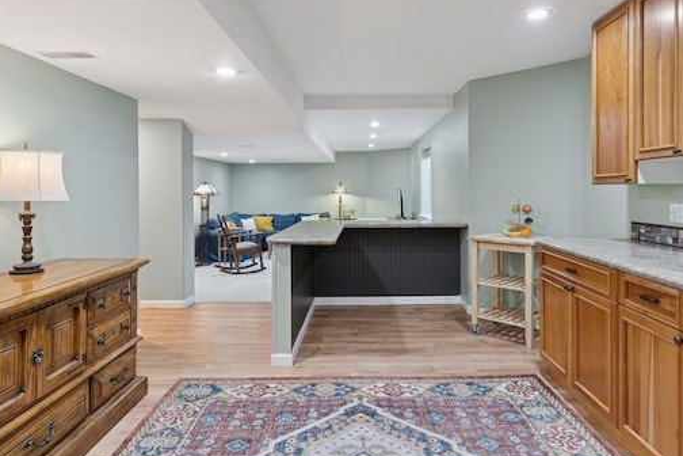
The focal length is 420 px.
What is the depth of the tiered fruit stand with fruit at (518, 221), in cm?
376.8
